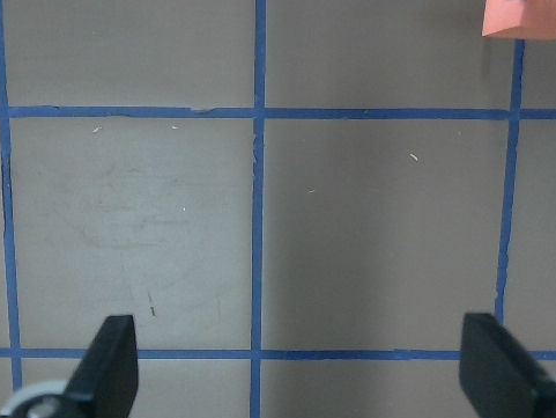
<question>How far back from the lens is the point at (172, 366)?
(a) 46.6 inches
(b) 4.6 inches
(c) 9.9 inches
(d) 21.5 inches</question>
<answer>(d)</answer>
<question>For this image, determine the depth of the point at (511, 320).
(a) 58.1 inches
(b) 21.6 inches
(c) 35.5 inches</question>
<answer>(b)</answer>
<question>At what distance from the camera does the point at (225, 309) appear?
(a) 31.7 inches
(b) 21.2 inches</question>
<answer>(b)</answer>
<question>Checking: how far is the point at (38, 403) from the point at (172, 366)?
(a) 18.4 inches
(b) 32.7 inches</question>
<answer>(a)</answer>
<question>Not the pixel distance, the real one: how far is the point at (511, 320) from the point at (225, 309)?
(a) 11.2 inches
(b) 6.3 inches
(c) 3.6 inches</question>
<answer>(a)</answer>
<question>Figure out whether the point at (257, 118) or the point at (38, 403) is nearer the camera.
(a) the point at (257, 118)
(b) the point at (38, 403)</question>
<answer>(b)</answer>
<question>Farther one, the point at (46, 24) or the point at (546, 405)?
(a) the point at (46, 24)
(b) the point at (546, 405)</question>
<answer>(a)</answer>
